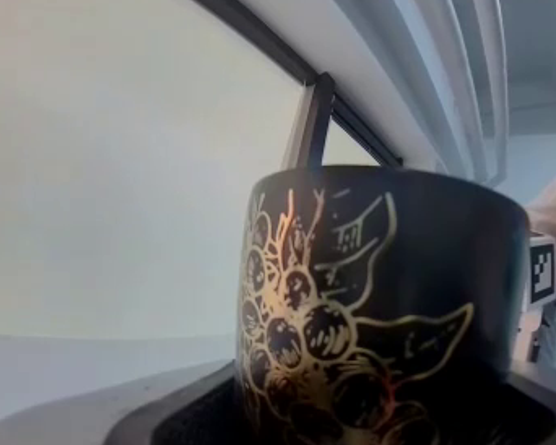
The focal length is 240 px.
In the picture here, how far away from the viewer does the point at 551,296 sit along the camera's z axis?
0.117 meters

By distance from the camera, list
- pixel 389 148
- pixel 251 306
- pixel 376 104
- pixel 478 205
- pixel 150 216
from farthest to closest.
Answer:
1. pixel 389 148
2. pixel 376 104
3. pixel 150 216
4. pixel 251 306
5. pixel 478 205

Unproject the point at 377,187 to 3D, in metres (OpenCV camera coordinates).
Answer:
(0.027, -0.010, 0.063)

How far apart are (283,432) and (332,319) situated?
0.050 m

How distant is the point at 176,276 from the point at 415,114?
5.003 ft

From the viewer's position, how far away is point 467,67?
38.76 inches

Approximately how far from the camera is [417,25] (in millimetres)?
893

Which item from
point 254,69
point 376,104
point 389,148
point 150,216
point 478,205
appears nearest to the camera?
point 478,205

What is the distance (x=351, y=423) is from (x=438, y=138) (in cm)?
213.7

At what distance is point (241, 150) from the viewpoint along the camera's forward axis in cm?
96.6

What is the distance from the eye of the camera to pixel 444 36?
87.9cm

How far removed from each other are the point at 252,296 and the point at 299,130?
1.122 metres

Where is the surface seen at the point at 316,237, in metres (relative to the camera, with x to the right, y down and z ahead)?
(0.011, 0.004, 0.071)

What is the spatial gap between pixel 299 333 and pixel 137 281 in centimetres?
78.4

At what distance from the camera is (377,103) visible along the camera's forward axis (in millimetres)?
1263

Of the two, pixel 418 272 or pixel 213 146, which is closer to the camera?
pixel 418 272

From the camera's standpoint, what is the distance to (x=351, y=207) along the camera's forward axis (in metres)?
0.066

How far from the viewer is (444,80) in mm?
1136

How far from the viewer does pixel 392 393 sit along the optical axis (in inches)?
2.23

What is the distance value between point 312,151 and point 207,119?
17.88 inches

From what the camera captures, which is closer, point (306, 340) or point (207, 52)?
point (306, 340)

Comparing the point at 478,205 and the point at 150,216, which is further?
the point at 150,216

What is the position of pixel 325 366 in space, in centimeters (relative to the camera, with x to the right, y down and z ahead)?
(1.2, 4.3, 6.6)
